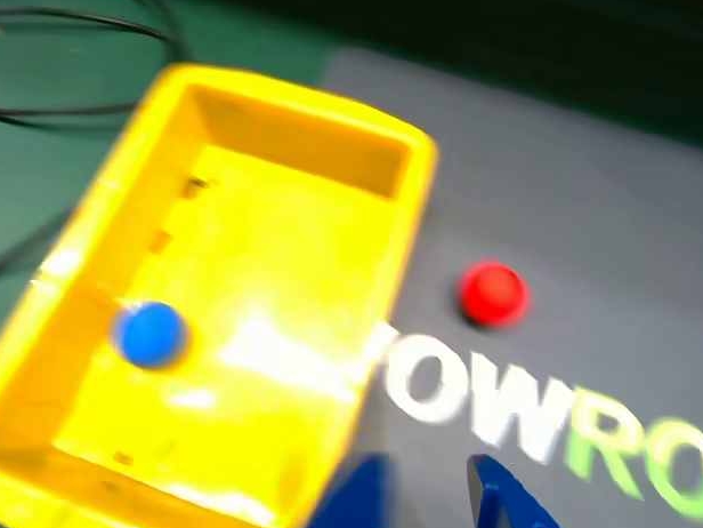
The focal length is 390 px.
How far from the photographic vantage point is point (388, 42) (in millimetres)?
293

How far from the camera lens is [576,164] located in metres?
0.26

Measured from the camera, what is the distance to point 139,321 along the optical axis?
198 mm

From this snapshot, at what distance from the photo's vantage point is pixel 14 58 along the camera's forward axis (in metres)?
0.28

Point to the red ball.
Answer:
(493, 294)

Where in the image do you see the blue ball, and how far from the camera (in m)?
(150, 334), 0.197 m

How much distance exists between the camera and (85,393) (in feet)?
0.68

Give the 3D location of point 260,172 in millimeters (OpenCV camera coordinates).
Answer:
(-58, -59, 254)

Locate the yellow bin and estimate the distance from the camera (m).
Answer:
(412, 189), 0.203 m

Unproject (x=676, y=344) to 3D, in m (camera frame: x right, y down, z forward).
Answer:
(0.183, 0.045, 0.222)

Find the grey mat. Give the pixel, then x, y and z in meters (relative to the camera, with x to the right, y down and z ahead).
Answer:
[581, 182], at (0.148, -0.053, 0.257)

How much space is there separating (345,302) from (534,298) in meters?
0.11

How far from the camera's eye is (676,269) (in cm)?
23.7

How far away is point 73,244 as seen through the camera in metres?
0.19

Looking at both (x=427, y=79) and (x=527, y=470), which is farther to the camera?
(x=427, y=79)

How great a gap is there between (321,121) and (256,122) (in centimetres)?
4.1

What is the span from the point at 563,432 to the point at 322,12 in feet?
1.05

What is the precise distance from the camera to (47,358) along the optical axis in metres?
0.18

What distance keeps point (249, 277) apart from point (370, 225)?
7.9cm

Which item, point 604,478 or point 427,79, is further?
point 427,79
